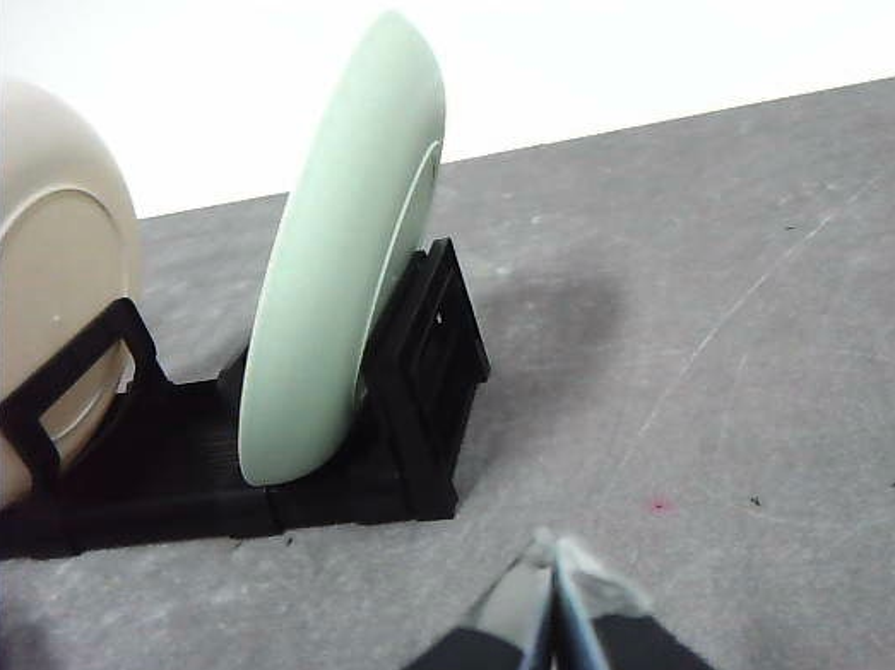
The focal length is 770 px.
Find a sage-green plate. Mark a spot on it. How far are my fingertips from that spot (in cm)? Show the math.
Where the fingertips would meet: pixel (555, 556), depth ≈ 13.4 cm
Sage-green plate: pixel (349, 231), depth ≈ 24.2 cm
Forward = object depth − fingertip depth = 24.2 − 13.4 = 10.8 cm
Right of the fingertips ≈ -6.4 cm
Down from the fingertips ≈ -8.1 cm
Total distance = √(forward² + right² + down²) = √(10.8² + (-6.4)² + (-8.1)²) = 14.9 cm
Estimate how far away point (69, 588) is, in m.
0.33
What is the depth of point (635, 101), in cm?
70.6
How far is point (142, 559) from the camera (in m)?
0.34
